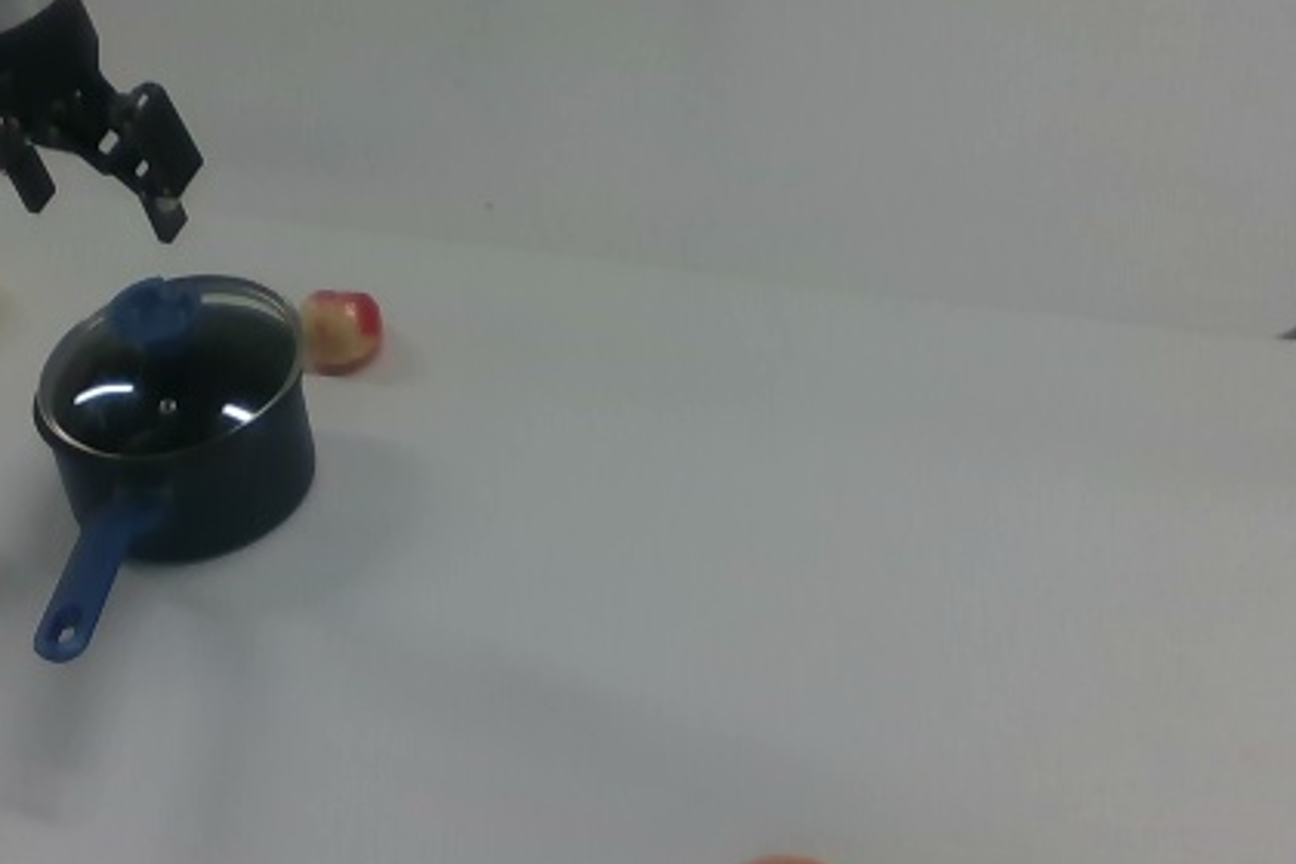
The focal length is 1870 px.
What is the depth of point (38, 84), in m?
0.941
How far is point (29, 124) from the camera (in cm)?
100.0
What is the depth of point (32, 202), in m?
1.069
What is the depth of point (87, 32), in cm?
95.8
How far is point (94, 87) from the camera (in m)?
0.965
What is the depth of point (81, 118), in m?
0.974
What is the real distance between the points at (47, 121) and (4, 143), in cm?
4.9
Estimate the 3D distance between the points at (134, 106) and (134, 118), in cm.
0.7
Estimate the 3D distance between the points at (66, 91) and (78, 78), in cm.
0.9
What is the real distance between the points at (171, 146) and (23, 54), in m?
0.093
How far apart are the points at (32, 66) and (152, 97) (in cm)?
6.4
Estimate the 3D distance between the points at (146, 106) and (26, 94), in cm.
6.1
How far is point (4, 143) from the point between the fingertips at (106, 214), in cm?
7.5
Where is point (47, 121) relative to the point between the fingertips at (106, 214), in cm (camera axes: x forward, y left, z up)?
-8.3, 1.7, 4.3
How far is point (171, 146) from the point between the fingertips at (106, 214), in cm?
10.0
